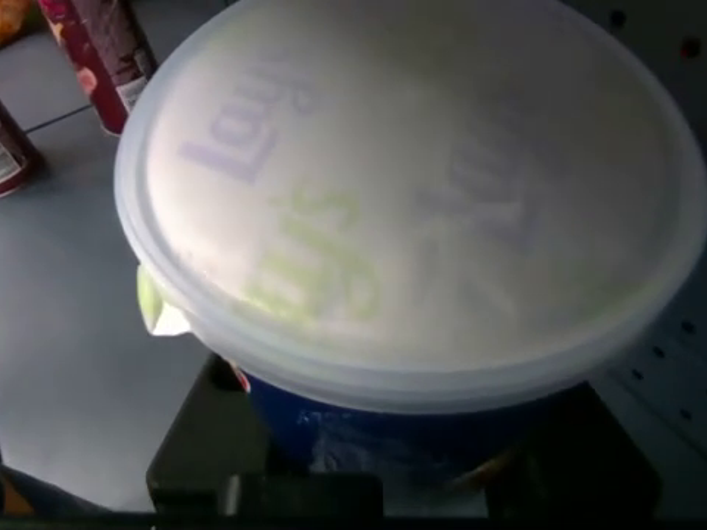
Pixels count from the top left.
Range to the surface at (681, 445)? 24.0 centimetres
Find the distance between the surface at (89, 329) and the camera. 29.9 centimetres
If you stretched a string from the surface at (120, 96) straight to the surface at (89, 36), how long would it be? 4.8 centimetres
